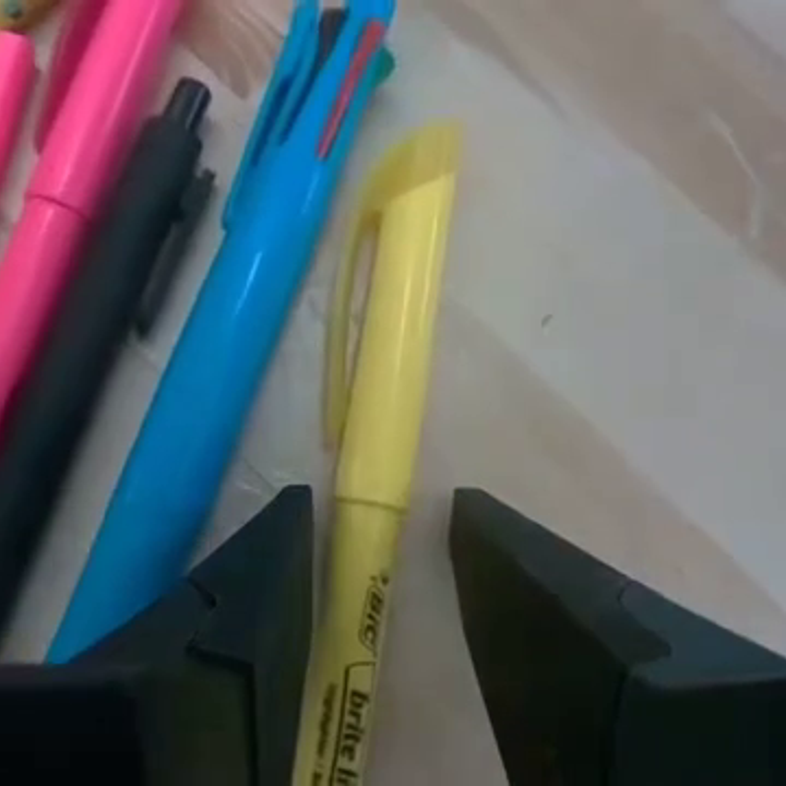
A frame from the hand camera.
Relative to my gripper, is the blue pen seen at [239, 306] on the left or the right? Left.
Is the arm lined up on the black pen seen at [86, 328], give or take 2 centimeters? No.
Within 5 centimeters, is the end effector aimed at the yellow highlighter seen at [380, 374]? Yes.
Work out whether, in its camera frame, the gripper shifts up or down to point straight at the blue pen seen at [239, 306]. Up.
